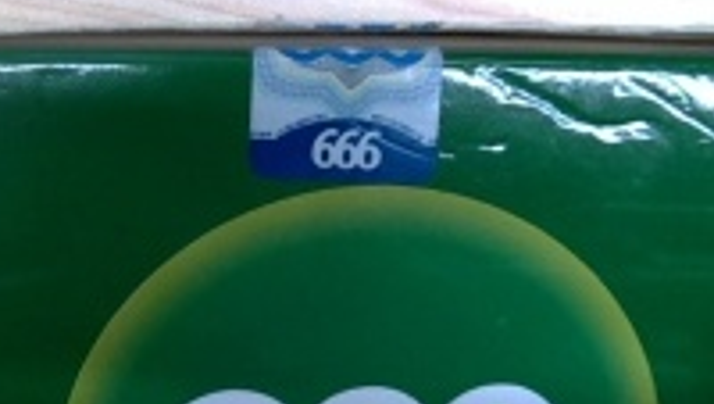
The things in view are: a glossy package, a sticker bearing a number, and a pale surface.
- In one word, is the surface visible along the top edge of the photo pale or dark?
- Pale
- Give me the range from the camera to the spot at pixel 547,294.
- Approximately 7.2 cm.
- From the camera, how far is the box located at 362,380?
- 7.0 cm, roughly.
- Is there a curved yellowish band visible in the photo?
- Yes, there is.
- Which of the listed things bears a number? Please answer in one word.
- Sticker
